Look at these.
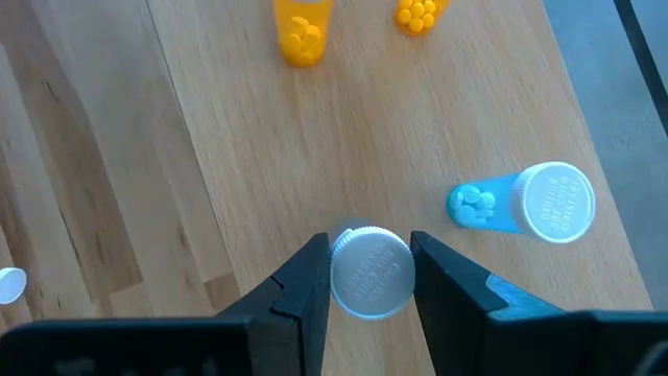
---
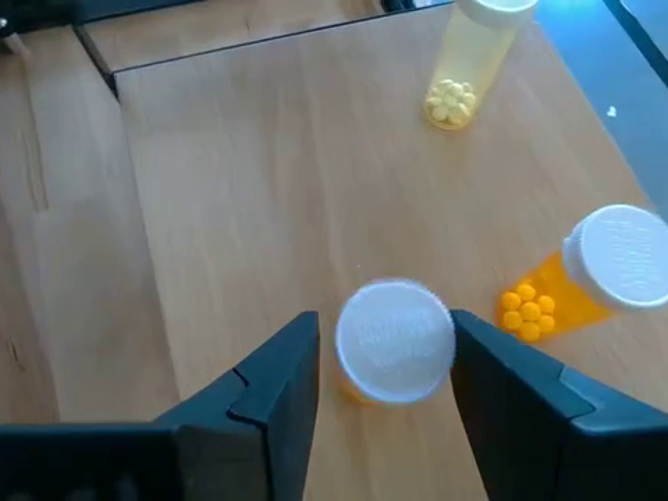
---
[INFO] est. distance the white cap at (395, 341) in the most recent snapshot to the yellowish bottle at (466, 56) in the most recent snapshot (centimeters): 11.1
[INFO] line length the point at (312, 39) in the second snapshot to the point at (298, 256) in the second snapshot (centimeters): 10.4
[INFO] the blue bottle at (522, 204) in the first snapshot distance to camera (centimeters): 10.8
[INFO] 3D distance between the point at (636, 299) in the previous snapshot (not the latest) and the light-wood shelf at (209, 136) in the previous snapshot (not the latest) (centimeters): 23.3
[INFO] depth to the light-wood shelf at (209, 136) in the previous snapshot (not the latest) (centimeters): 15.5
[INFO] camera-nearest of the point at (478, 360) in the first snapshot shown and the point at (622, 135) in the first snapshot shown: point at (478, 360) in the first snapshot shown
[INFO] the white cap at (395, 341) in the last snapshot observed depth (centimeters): 9.6
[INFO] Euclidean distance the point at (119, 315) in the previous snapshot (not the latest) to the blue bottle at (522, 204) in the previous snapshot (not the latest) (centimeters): 31.2
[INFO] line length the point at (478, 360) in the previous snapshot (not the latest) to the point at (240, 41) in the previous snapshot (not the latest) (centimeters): 15.8
